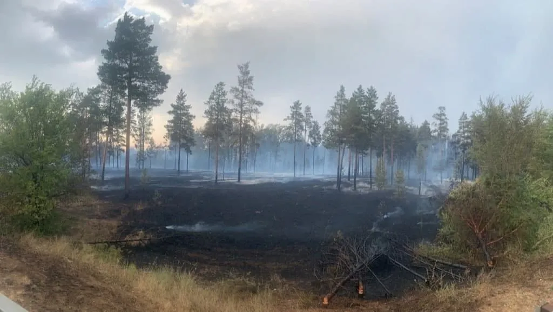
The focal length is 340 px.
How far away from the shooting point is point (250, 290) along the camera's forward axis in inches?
455

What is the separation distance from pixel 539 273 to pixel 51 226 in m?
16.3

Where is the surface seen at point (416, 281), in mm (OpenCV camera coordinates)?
(5286, 4726, 12961)

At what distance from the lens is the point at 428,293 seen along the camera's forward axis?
9438mm

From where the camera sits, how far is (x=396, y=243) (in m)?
16.8

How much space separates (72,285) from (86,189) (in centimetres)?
846

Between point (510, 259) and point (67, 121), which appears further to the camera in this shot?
point (67, 121)

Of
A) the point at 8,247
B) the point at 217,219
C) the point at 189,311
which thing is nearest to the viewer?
the point at 189,311

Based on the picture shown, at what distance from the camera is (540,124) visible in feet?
53.5

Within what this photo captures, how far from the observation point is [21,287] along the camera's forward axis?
697cm

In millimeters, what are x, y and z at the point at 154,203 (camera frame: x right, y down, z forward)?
(-10455, 4080, 29500)

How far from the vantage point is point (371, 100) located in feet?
149

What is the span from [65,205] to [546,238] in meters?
19.5

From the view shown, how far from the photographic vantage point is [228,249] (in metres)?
18.5

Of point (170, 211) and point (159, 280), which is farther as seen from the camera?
point (170, 211)

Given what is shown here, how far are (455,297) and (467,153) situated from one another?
13.1 meters

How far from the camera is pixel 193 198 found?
33000 millimetres

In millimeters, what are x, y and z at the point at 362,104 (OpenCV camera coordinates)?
(11217, -6752, 44750)

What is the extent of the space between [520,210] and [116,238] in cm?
1945

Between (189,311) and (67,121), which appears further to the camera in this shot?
(67,121)

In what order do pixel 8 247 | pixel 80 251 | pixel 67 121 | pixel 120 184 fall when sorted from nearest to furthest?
1. pixel 8 247
2. pixel 80 251
3. pixel 67 121
4. pixel 120 184

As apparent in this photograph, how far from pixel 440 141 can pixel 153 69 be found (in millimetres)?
60484

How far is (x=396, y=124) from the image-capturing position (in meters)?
50.9
